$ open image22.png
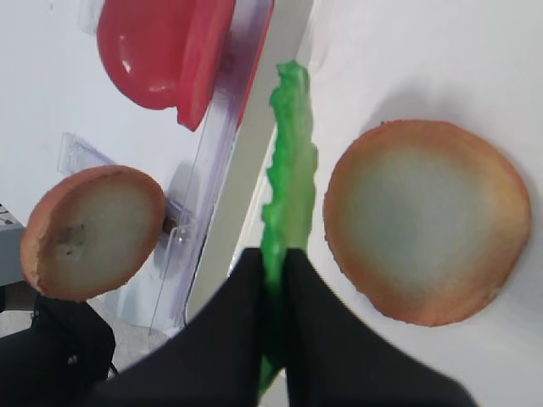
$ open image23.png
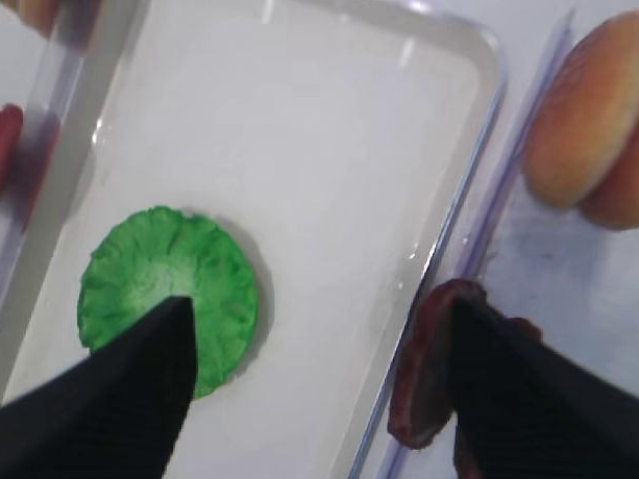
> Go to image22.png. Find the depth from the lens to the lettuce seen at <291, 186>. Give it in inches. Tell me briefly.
Approximately 5.0 inches.
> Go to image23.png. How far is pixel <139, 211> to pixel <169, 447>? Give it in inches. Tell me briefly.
Straight line: 9.8 inches.
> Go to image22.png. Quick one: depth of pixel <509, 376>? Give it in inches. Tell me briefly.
Looks like 7.8 inches.
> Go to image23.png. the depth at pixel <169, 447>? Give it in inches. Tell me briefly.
It's 4.1 inches away.
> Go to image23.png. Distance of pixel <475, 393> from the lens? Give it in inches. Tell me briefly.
4.1 inches from the camera.
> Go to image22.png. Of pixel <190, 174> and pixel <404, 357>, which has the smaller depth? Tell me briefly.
Pretty sure it's pixel <404, 357>.
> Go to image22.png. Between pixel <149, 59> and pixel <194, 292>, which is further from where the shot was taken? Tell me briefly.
I think pixel <194, 292>.
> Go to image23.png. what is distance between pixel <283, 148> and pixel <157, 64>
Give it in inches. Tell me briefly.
That's roughly 4.1 inches.
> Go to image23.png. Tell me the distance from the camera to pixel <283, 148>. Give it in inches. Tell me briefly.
Estimated at 13.2 inches.
